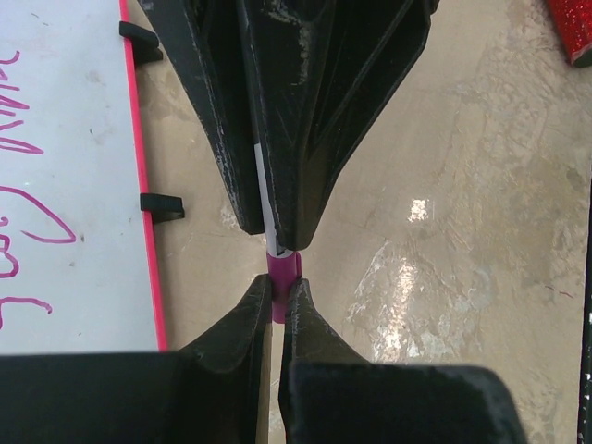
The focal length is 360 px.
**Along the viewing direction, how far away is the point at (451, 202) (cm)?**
29.6 cm.

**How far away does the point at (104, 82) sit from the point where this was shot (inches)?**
10.8 in.

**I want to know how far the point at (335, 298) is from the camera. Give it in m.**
0.276 m.

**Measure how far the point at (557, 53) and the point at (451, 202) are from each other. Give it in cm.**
18.5 cm.

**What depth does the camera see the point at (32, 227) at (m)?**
0.223 m.

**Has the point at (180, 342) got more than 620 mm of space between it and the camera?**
No.

